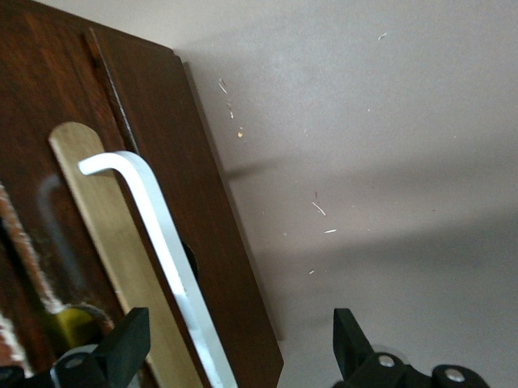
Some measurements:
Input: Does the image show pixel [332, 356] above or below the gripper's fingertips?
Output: Below.
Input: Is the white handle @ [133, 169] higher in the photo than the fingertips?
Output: Yes.
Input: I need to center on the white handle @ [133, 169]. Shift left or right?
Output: Left.
